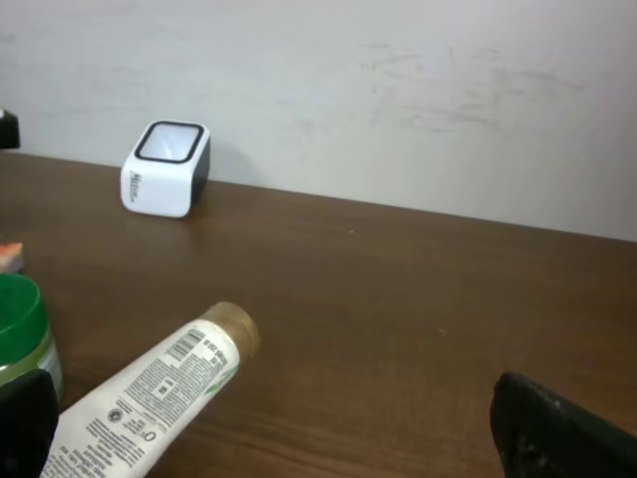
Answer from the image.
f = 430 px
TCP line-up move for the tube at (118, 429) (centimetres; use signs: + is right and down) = (-8.4, 12.4)
